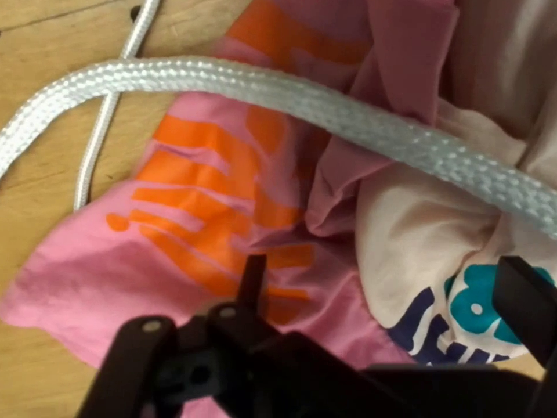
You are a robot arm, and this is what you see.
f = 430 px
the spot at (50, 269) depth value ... 23.3 cm
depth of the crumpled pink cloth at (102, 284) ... 22.5 cm
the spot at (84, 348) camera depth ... 23.9 cm
